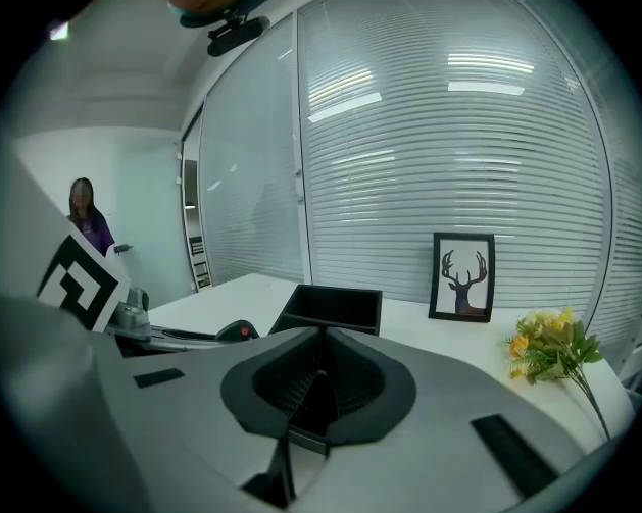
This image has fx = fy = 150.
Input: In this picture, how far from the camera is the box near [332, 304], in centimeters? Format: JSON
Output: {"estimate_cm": 23.6}
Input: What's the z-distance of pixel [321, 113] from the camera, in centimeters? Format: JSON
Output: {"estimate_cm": 42.2}
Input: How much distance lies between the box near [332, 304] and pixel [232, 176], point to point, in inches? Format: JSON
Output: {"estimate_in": 35.5}
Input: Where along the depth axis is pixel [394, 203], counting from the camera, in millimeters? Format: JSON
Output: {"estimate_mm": 390}
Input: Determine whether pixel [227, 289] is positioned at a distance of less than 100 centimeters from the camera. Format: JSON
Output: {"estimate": true}
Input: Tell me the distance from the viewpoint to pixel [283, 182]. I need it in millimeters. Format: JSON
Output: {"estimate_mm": 564}
